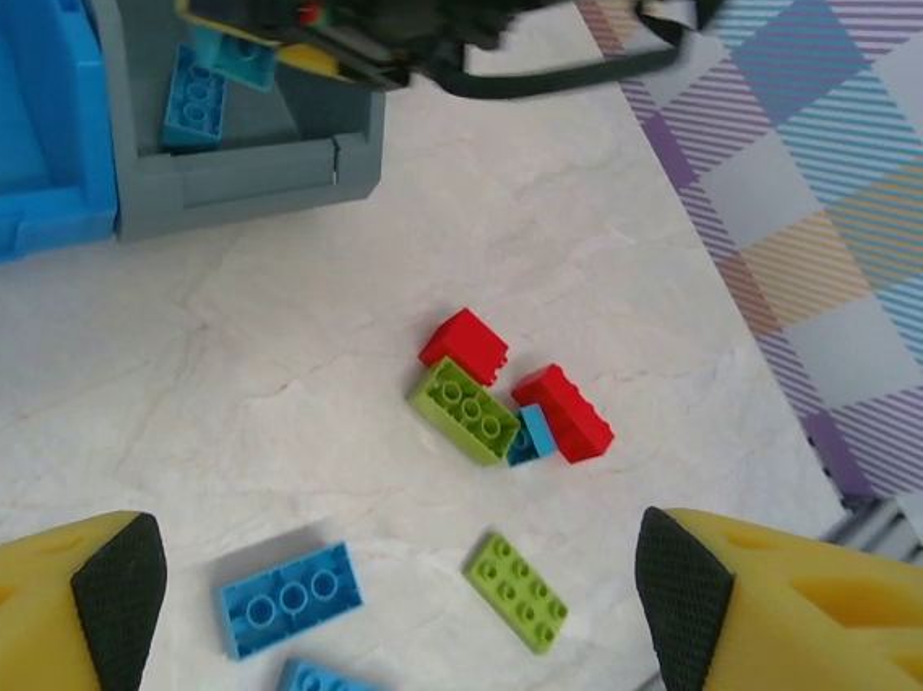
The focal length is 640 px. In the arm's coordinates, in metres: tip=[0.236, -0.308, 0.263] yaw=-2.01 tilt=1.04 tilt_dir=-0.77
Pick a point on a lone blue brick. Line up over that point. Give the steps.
Lone blue brick: at (287, 599)
Spot straight below the gripper: (135, 615)
Error right in the picture ≈ 0.064 m
Error up in the picture ≈ 0.007 m
Picture right, in the arm's axes = (cos(yaw), sin(yaw)) = (cos(-2.01), sin(-2.01)) = (-0.425, -0.905)
Picture up, in the arm's axes = (-sin(yaw), cos(yaw)) = (0.905, -0.425)
Move = error right × picture right + error up × picture up = 0.064 × (-0.425, -0.905) + 0.007 × (0.905, -0.425) = (-0.021, -0.061) m
New position = tip + move = (0.236, -0.308) + (-0.021, -0.061) = (0.215, -0.369) m
Distance to move = √((-0.021)² + (-0.061)²) = 0.065 m
Lined up before moving (within 0.02 m)? 0.065 ≥ 0.02, so no
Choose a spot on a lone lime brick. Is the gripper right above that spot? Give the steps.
Lone lime brick: at (518, 591)
Spot straight below the gripper: (135, 615)
Error right in the picture ≈ 0.202 m
Error up in the picture ≈ 0.015 m
Picture right, in the arm's axes = (cos(yaw), sin(yaw)) = (cos(-2.01), sin(-2.01)) = (-0.425, -0.905)
Picture up, in the arm's axes = (-sin(yaw), cos(yaw)) = (0.905, -0.425)
Move = error right × picture right + error up × picture up = 0.202 × (-0.425, -0.905) + 0.015 × (0.905, -0.425) = (-0.072, -0.189) m
New position = tip + move = (0.236, -0.308) + (-0.072, -0.189) = (0.164, -0.497) m
Distance to move = √((-0.072)² + (-0.189)²) = 0.202 m
Lined up (within 0.02 m)? 0.202 ≥ 0.02, so no
